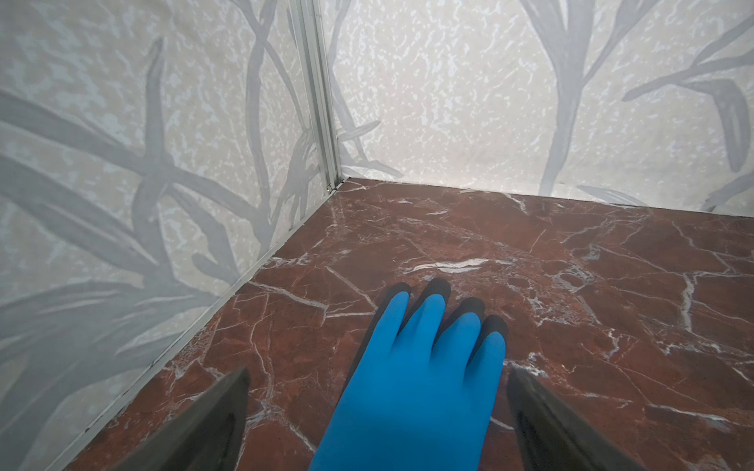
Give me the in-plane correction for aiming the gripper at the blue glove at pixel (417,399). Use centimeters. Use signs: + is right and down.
2.7, 7.7
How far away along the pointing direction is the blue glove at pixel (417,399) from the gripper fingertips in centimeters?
4.4
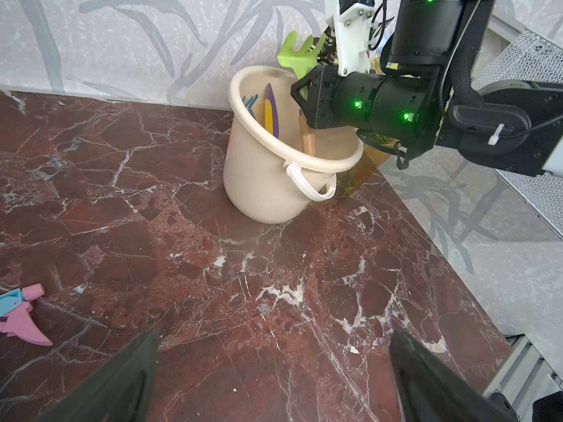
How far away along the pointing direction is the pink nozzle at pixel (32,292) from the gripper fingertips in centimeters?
12.8
